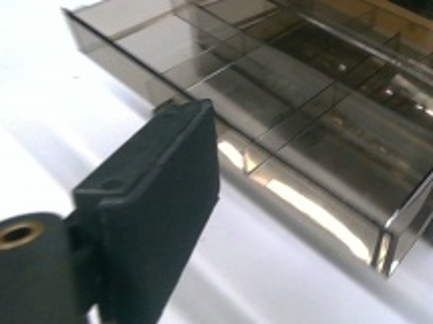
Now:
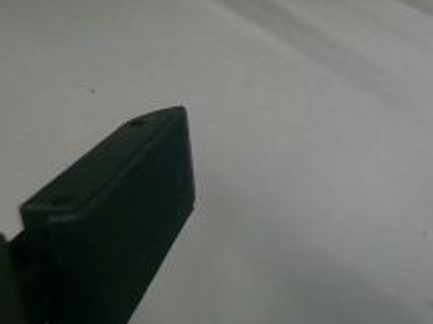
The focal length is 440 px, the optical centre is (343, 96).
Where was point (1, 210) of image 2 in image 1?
out of view
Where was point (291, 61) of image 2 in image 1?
out of view
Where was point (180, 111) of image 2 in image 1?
on the gripper
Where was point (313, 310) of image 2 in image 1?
out of view
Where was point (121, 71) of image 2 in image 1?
out of view
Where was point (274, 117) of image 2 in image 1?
out of view
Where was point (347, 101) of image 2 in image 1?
out of view
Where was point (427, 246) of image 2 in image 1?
out of view
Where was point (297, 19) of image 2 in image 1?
out of view
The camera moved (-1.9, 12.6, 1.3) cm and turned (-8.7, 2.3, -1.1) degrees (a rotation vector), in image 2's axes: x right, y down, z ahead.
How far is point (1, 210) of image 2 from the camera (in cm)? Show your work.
Match in image 1: out of view, so can't triangulate
Estimated depth ≈ 12.5 cm
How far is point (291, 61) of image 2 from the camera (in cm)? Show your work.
Match in image 1: out of view, so can't triangulate
Estimated depth ≈ 18.8 cm
